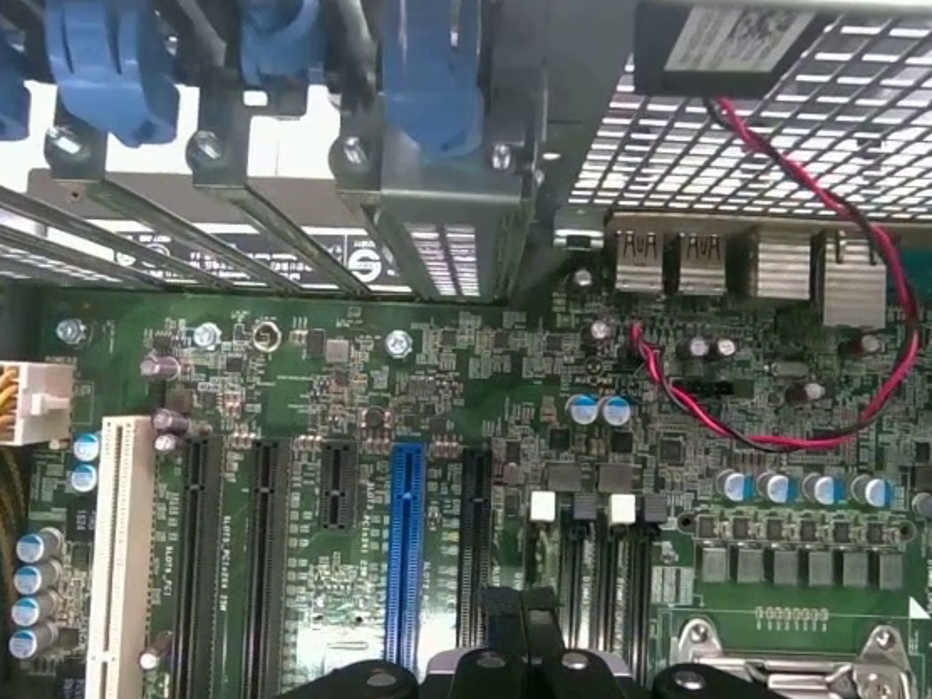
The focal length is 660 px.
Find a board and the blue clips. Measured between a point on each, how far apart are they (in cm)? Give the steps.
Board: at (455, 441), depth ~ 19.9 cm
Blue clips: at (104, 37), depth ~ 7.8 cm
Gap in the image plane ~ 7.2 cm
Depth gap = 19.9 - 7.8 = 12.1 cm
Total distance = sqrt(gap in the image plane**2 + depth gap**2) = sqrt(7.2**2 + 12.1**2) = 14.1 cm
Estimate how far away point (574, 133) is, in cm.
11.7
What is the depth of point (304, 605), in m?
0.196
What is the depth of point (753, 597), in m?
0.195
